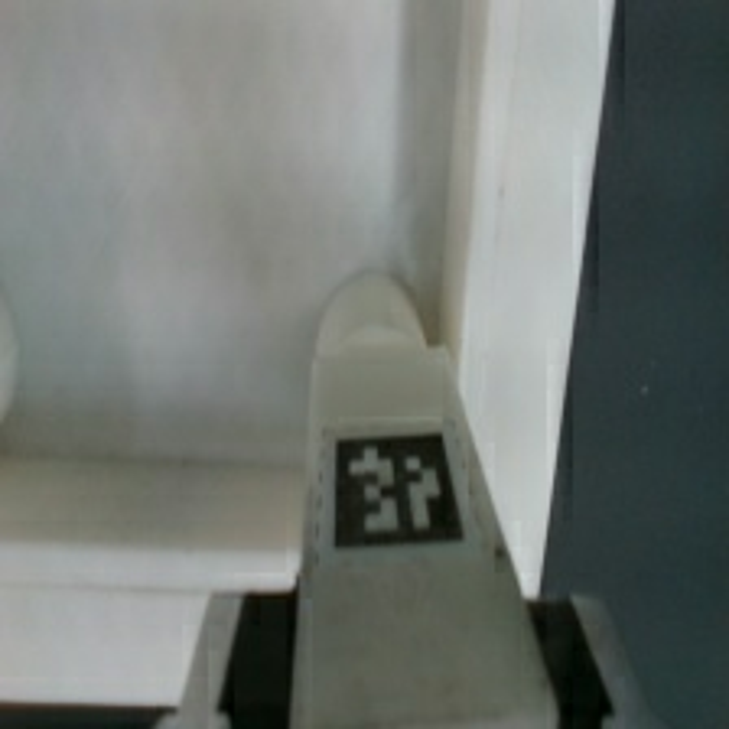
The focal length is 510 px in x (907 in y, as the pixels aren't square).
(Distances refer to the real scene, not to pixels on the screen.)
The vector from point (203, 164) to point (288, 213) has a length of 2.3 cm.
Looking through the camera, point (288, 213) is about 14.3 cm away.
Seen from the camera, point (148, 239) lies at a depth of 14.2 cm.
Seen from the camera, point (554, 353) lies at a depth of 12.7 cm.
The camera depth at point (593, 519) is 17.3 cm.
The distance separating point (593, 519) and point (213, 73) is roughly 14.2 cm.
